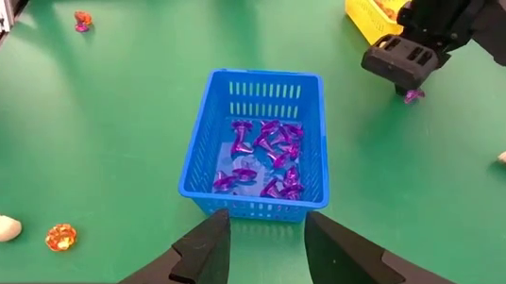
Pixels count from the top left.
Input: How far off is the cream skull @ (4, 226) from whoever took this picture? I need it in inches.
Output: It's roughly 10.2 inches from the lens.
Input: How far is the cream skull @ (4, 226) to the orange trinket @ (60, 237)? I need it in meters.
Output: About 0.049 meters apart.
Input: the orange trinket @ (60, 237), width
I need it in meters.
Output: That'd be about 0.026 meters.
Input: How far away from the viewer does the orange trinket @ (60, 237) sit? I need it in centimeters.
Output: About 26.0 centimeters.
